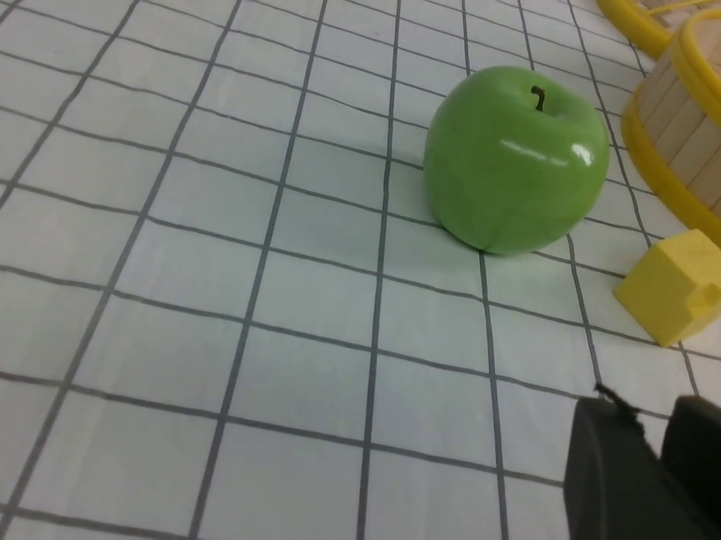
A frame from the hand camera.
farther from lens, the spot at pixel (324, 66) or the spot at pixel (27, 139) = spot at pixel (324, 66)
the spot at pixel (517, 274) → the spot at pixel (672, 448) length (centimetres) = 20
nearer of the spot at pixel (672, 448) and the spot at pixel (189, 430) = spot at pixel (672, 448)
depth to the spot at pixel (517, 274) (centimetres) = 30
